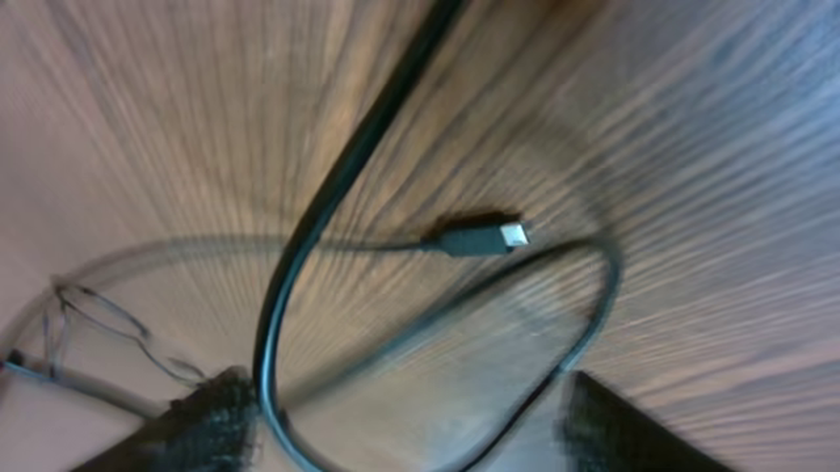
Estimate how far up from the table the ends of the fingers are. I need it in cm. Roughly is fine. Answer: The drop is 6cm.
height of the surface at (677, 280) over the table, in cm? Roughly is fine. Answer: Its height is 0cm.
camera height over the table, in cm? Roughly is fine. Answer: The camera is at 9cm.
